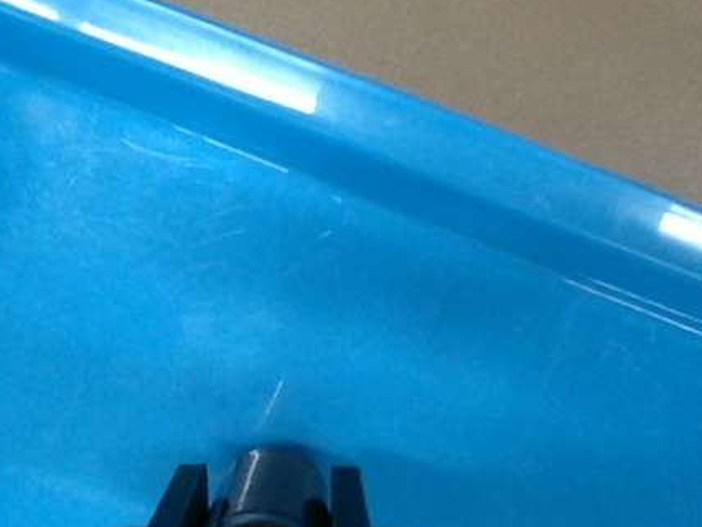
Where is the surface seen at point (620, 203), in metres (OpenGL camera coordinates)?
(0.054, 0.012, -0.132)

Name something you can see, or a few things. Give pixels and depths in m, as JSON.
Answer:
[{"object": "capacitor", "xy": [269, 517], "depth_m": 0.126}, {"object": "blue tray", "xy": [102, 295], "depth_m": 0.169}]

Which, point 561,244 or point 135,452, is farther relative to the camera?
point 135,452

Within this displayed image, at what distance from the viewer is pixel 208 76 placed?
130mm

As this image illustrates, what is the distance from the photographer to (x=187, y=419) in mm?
173

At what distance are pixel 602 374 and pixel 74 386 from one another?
0.143 metres

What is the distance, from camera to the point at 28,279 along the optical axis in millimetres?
168

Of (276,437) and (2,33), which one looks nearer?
(2,33)

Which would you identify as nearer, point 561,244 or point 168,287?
point 561,244

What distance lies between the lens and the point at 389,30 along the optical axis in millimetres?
160

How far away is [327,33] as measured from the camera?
0.525 feet

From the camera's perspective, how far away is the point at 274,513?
0.128 meters

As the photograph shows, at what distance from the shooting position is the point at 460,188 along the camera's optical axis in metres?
0.135

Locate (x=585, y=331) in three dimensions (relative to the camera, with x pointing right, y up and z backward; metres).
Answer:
(0.060, -0.018, -0.168)

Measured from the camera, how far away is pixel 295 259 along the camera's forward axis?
0.167 m

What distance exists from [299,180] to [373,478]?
0.084 m

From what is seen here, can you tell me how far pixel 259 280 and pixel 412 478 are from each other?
0.069 metres

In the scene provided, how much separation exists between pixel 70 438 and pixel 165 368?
36 millimetres
